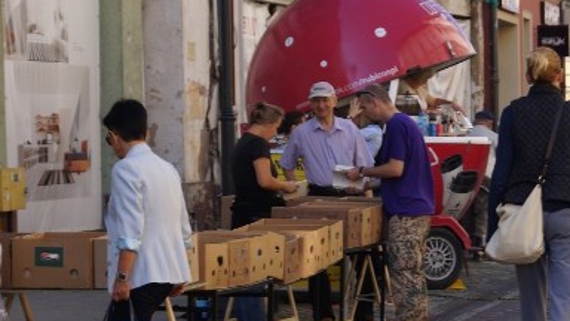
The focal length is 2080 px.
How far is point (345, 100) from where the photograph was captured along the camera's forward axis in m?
19.9

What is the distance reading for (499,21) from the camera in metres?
42.7

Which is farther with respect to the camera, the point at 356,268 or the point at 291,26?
the point at 291,26

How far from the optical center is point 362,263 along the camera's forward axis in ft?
50.2

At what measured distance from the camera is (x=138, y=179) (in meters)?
9.65

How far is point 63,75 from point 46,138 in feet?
2.90

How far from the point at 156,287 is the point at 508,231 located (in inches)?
87.2

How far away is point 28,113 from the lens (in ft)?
68.9

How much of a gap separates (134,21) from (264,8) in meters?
4.65

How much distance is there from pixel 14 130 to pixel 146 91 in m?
4.25

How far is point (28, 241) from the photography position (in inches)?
410

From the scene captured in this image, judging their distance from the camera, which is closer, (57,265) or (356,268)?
(57,265)

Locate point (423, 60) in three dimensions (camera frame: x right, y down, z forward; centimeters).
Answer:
(132, -95, 1985)

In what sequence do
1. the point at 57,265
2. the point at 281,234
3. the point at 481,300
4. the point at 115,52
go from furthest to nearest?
the point at 115,52 → the point at 481,300 → the point at 281,234 → the point at 57,265

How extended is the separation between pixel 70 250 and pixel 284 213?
12.4ft

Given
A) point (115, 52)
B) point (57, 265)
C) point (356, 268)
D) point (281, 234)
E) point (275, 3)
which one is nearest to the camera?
point (57, 265)

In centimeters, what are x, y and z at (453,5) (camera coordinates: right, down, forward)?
(309, -285, 3827)

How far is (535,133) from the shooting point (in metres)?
11.3

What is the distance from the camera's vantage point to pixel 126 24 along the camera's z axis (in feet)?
76.5

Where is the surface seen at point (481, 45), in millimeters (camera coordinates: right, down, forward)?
(3831, -2241, 40593)

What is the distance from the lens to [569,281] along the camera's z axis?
1117 centimetres

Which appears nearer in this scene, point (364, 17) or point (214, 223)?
point (364, 17)

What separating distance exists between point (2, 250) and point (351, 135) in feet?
18.0
